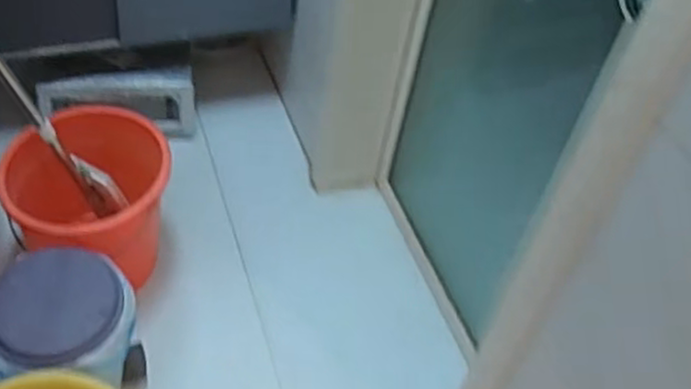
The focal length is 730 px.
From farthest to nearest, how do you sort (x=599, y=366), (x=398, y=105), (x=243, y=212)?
(x=243, y=212), (x=398, y=105), (x=599, y=366)

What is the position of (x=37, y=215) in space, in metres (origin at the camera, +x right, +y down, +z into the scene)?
(-0.637, 0.046, 1.444)

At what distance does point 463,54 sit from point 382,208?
441mm

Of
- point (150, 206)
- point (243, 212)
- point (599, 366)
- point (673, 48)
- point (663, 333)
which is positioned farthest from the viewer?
point (243, 212)

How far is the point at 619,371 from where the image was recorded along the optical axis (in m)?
0.938

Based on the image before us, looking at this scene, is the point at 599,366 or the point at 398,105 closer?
the point at 599,366

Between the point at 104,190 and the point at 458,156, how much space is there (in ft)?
2.742

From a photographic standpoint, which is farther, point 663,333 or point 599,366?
point 599,366

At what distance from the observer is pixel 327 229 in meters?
1.900

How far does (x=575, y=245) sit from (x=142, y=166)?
88.4 centimetres

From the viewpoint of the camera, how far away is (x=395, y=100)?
1.703 meters

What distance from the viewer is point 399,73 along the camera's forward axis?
5.428 ft

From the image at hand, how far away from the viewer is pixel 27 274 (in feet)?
4.208

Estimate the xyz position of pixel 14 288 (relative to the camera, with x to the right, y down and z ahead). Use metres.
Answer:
(-0.594, 0.170, 1.261)

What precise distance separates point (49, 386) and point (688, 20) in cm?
98.1

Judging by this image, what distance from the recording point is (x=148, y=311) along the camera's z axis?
1.605 metres

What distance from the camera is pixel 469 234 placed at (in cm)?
181.3

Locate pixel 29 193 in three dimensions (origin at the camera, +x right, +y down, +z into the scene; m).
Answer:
(-0.655, 0.000, 1.440)

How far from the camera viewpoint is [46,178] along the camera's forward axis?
4.738ft

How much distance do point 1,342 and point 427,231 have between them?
100.7 centimetres

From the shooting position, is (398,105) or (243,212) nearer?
(398,105)

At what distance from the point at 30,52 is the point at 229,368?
2.844ft

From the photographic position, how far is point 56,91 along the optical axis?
174.2 centimetres
